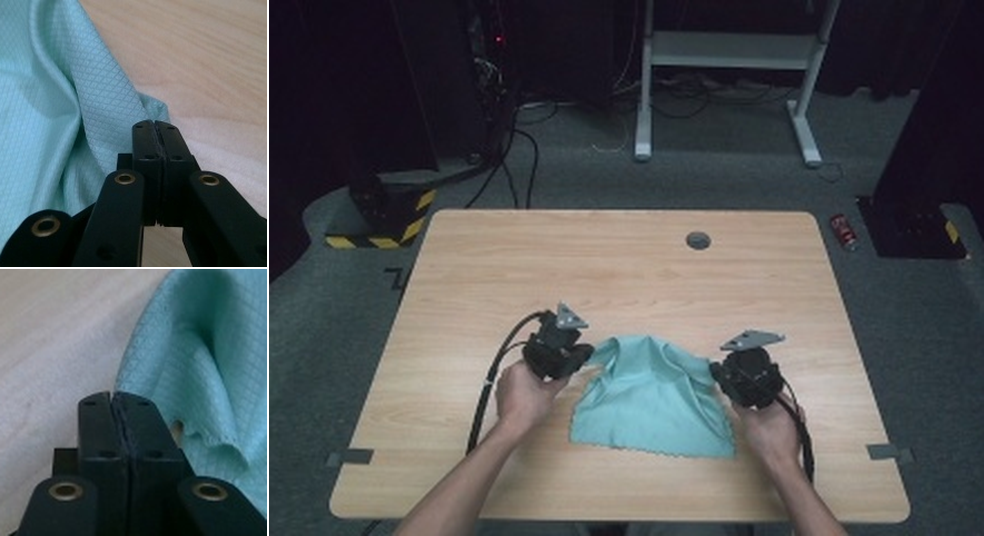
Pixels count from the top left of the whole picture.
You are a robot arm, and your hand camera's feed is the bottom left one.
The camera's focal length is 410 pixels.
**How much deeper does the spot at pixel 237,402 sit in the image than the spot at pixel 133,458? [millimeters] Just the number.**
54

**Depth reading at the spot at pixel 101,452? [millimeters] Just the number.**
83

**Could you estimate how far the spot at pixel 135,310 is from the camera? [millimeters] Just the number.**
165

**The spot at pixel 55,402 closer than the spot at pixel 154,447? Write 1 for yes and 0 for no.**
0

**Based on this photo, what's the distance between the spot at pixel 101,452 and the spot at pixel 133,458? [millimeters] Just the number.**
6

